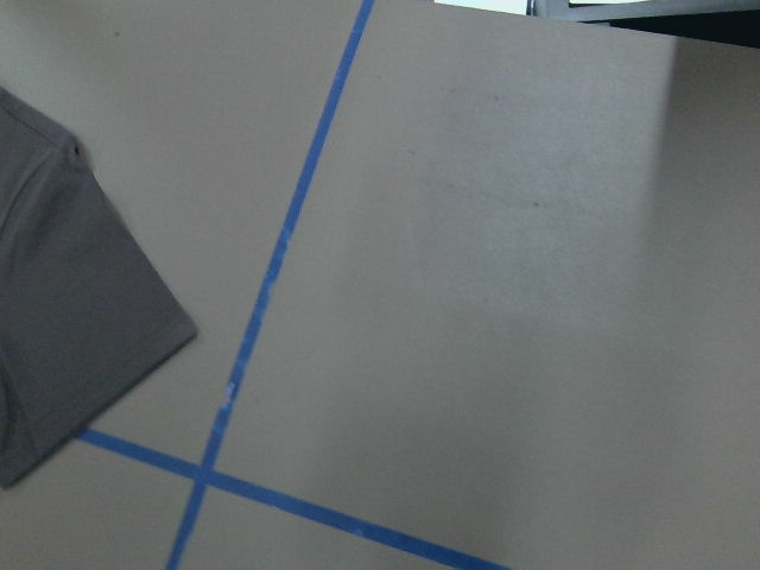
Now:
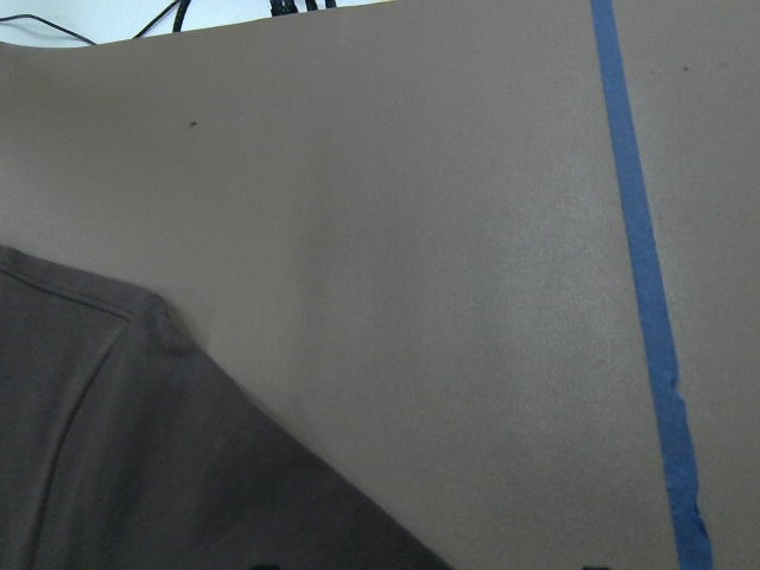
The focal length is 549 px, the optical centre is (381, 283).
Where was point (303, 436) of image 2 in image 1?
[125, 224]
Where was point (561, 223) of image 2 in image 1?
[279, 150]
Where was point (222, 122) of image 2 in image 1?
[134, 38]
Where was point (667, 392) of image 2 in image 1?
[283, 241]
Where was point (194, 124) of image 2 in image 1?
[117, 34]
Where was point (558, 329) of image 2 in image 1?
[253, 202]
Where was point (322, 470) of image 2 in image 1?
[128, 240]
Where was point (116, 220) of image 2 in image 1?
[63, 86]
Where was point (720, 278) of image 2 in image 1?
[333, 197]
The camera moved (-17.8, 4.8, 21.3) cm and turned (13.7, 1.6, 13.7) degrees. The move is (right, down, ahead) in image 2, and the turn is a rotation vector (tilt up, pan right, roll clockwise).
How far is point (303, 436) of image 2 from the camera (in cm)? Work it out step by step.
In image 1: (125, 224)
Lens distortion: small
Corrected for the turn = (125, 224) rotated by (-13.7, -1.6, -13.7) degrees = (111, 421)
Parallax in x = 111 - 303 = -192 px
Pixels from centre = 111 - 381 = -270 px
Depth = (focal length * move right - pixels from centre * move ahead) / parallax = (549 * (-17.8) - (-270) * 21.3) / (-192) = (-9772.2 - (-5751)) / (-192) = -4021.2 / (-192) = 20.9 cm
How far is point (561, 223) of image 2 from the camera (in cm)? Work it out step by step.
In image 1: (279, 150)
Lens distortion: small
Corrected for the turn = (279, 150) rotated by (-13.7, -1.6, -13.7) degrees = (253, 311)
Parallax in x = 253 - 561 = -308 px
Pixels from centre = 253 - 381 = -128 px
Depth = (focal length * move right - pixels from centre * move ahead) / parallax = (549 * (-17.8) - (-128) * 21.3) / (-308) = (-9772.2 - (-2726.4)) / (-308) = -7045.8 / (-308) = 22.9 cm
